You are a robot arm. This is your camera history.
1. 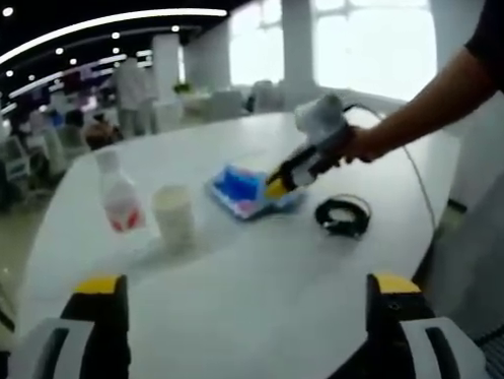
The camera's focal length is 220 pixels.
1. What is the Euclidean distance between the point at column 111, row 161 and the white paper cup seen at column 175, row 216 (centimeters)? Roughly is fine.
12cm.
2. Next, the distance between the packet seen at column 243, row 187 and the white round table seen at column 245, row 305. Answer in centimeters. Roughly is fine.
24cm.
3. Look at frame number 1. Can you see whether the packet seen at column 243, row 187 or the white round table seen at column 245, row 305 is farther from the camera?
The packet.
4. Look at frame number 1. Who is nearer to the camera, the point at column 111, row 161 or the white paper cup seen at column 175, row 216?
The point at column 111, row 161.
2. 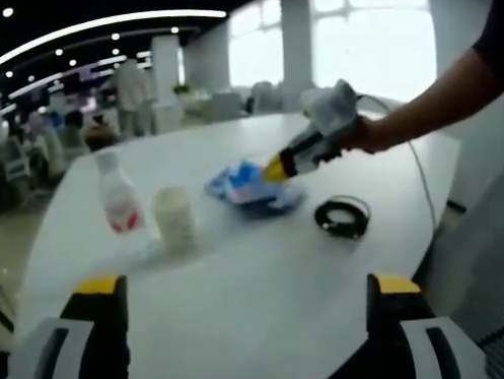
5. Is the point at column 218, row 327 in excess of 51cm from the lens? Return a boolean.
False
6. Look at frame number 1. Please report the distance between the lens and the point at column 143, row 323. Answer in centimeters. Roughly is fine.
20cm.
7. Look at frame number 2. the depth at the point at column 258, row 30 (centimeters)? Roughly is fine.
322cm.
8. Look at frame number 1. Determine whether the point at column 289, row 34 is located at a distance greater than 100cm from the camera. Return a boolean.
True
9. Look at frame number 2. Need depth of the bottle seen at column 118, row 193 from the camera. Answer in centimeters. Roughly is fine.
24cm.
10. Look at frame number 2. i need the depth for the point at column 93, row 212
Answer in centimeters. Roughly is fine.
41cm.
